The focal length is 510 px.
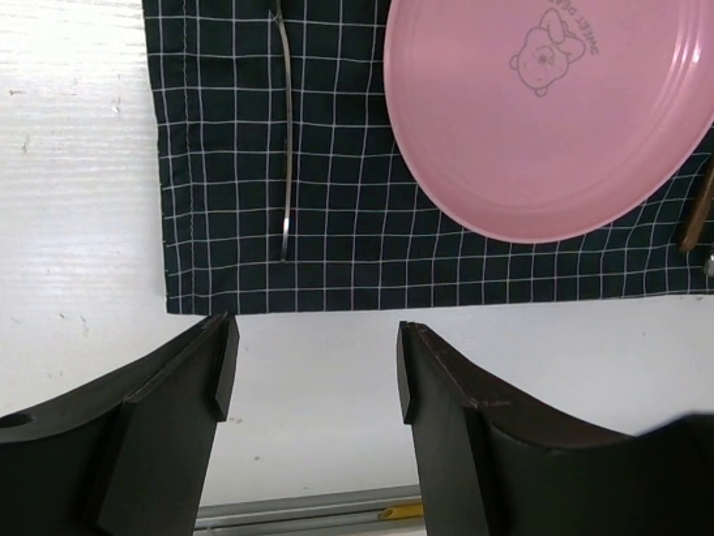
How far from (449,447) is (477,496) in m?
0.018

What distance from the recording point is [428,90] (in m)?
0.273

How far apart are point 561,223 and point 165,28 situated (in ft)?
0.787

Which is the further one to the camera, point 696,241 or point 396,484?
point 396,484

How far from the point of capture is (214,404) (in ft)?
0.434

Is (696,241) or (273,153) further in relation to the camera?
(696,241)

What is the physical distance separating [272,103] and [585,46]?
6.85 inches

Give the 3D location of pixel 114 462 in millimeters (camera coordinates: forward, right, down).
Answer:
(74, -36, 29)

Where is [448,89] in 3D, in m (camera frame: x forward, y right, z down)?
(0.277, 0.049, -0.095)

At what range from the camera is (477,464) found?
2.88 inches

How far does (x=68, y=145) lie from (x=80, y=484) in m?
0.237

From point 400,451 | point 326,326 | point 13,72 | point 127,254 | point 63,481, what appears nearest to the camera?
point 63,481

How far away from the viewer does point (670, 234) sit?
35.3cm

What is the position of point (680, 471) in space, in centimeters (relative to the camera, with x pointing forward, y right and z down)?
(3.7, 2.3, 1.4)

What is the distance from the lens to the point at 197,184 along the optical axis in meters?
0.270

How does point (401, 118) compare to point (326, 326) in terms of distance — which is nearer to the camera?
point (401, 118)

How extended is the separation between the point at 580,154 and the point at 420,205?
100mm

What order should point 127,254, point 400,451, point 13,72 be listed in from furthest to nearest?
1. point 400,451
2. point 127,254
3. point 13,72

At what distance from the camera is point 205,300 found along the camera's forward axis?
11.67 inches

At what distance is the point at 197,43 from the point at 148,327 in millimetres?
167

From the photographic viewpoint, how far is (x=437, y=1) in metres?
0.256

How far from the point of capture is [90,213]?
0.887ft

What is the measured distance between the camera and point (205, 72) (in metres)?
0.248
